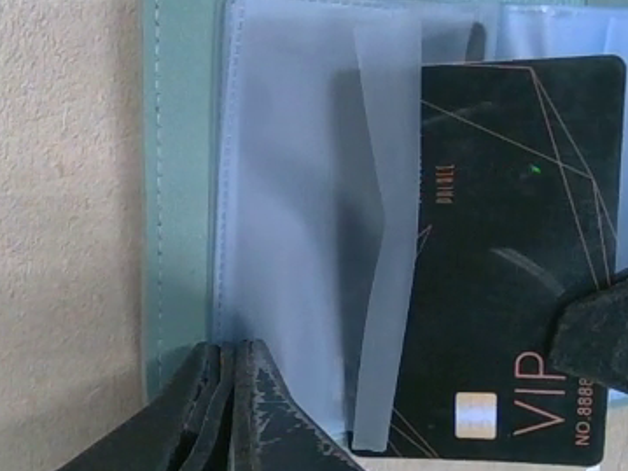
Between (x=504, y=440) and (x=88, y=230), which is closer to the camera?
(x=88, y=230)

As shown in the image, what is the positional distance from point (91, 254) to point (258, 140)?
3.8cm

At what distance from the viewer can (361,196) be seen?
0.498 ft

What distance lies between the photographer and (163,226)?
0.466 feet

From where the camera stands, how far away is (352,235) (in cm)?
15.3

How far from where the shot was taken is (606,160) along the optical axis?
0.480ft

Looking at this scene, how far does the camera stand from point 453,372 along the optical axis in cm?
16.0

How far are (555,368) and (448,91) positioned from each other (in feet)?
0.194

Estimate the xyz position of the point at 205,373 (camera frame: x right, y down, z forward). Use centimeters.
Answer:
(-1.7, 2.2, 11.8)

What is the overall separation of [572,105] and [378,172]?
1.52 inches

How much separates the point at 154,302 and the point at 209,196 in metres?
0.023

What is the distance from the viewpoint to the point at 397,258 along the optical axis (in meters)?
0.155

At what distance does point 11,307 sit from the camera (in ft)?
0.443

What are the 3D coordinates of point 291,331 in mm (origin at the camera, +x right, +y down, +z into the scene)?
(-5, 20, 155)

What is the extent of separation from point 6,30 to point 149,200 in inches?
1.54

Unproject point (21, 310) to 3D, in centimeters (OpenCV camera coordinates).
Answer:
(-5.4, 1.4, 13.6)

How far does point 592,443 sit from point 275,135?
9.1 centimetres

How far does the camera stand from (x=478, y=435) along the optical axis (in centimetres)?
16.1

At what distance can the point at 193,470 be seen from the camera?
0.082 m

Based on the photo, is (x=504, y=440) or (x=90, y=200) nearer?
(x=90, y=200)

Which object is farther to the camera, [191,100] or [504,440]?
[504,440]
